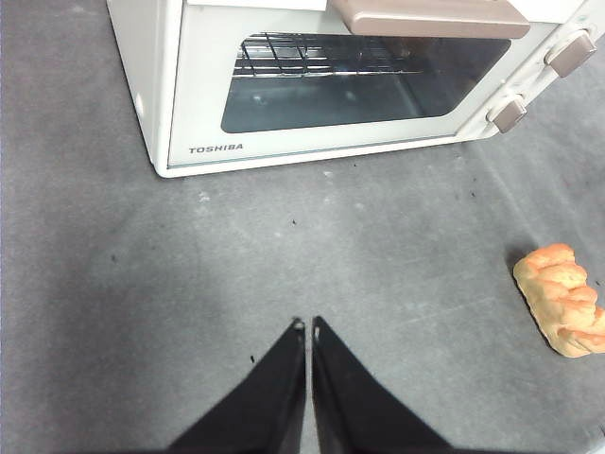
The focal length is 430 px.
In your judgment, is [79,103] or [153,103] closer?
[153,103]

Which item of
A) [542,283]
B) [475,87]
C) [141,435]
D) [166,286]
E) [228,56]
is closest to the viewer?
[228,56]

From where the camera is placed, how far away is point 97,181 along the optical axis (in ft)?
1.10

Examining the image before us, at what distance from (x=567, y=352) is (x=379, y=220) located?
0.21 m

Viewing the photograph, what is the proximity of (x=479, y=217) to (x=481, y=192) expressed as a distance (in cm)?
3.5

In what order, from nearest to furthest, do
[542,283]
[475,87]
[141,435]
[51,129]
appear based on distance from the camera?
[141,435] < [51,129] < [475,87] < [542,283]

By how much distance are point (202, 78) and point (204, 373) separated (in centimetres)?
19.1

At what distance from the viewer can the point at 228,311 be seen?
1.051 ft

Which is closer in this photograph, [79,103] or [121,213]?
[121,213]

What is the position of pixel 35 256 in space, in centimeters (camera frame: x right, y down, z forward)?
(-18.7, 2.0, 29.4)

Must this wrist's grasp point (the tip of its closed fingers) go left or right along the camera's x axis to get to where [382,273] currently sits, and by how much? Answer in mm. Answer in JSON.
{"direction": "right", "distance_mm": 65}

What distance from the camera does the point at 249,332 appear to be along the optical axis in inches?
12.52

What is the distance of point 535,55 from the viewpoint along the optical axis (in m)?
0.36

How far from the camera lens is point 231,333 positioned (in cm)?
31.3

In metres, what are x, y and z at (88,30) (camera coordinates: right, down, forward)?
(-0.207, -0.185, 0.404)

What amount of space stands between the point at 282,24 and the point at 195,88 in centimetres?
6.2

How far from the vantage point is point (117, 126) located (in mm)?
365

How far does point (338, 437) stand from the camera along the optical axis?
7.1cm

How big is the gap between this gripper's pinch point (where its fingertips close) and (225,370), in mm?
191

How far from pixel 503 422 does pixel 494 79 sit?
0.29 m

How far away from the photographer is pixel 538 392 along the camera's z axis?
380 millimetres

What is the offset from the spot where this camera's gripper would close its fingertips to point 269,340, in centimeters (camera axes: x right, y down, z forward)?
(-3.0, 5.8, 18.7)

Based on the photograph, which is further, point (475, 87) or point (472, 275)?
point (472, 275)

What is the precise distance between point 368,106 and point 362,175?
0.08 meters

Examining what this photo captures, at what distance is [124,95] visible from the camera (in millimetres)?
382

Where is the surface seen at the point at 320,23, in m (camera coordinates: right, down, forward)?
(0.006, -0.112, 0.236)

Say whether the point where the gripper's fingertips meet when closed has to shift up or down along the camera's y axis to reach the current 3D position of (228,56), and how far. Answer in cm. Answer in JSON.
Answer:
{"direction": "up", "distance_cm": 12.0}
